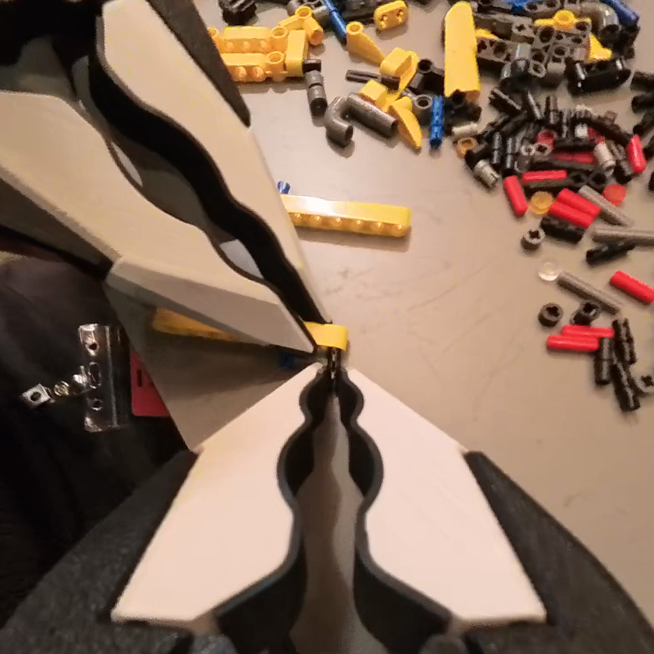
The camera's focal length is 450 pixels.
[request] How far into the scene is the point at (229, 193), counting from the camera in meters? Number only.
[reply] 0.137
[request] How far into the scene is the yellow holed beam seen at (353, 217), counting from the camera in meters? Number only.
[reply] 0.177
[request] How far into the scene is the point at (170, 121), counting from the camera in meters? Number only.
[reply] 0.132
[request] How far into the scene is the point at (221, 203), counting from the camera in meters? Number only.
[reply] 0.140
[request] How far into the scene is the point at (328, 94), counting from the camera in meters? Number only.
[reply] 0.219
